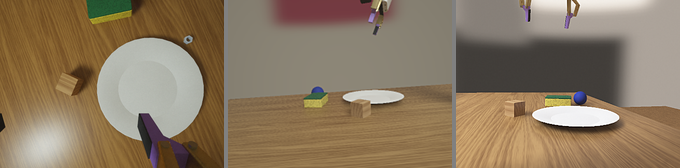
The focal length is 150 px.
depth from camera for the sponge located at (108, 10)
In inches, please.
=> 13 in.
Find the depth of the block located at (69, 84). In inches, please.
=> 14 in.
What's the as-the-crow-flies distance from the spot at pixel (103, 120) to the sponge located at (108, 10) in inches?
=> 10 in.
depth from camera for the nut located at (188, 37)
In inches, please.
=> 14 in.
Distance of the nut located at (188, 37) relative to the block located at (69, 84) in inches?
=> 12 in.
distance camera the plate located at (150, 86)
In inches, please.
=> 14 in.
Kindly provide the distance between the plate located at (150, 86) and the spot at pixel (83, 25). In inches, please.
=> 9 in.
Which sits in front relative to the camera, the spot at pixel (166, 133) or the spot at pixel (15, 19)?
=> The spot at pixel (166, 133).
